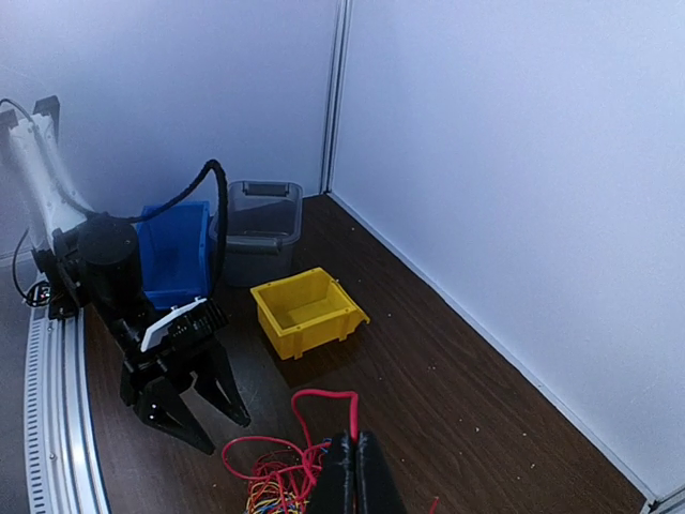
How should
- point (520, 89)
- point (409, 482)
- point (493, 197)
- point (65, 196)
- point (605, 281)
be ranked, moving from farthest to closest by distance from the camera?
point (493, 197), point (520, 89), point (605, 281), point (409, 482), point (65, 196)

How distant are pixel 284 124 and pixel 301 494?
2.876 ft

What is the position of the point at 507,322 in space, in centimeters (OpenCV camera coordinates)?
(31.2, 13.3, 65.5)

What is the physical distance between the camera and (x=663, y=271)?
1.244 ft

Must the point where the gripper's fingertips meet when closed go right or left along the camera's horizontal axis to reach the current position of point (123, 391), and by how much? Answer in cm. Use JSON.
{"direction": "left", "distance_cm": 20.5}

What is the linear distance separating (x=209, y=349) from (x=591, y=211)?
1.783 ft

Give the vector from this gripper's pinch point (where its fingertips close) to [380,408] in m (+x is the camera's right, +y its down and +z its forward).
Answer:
(0.049, 0.184, 0.437)

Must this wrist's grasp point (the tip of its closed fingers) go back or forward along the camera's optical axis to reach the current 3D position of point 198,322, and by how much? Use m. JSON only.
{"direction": "forward", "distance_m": 0.156}

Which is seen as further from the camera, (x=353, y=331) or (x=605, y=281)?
(x=353, y=331)

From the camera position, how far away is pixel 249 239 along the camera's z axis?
61.8 cm

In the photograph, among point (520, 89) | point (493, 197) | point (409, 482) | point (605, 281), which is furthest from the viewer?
point (493, 197)

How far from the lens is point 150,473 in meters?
0.381

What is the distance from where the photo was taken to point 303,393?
533 millimetres

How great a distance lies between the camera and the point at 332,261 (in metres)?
0.818

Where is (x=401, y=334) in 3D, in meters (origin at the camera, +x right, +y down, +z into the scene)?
(0.101, 0.149, 0.663)

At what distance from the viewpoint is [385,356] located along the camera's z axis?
2.021 ft

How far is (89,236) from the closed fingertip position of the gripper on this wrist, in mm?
291

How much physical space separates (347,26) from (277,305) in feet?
2.430

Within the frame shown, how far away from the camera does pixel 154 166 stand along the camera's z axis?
809mm

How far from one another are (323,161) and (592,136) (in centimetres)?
78.8

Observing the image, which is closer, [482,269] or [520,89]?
[520,89]

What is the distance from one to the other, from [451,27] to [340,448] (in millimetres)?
730

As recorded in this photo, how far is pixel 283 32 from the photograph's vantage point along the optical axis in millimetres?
792

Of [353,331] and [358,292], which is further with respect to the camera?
[358,292]

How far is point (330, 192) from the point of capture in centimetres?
112.7

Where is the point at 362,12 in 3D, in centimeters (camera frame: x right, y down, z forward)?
(3.7, -61.4, 78.1)

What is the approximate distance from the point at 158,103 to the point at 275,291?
540mm
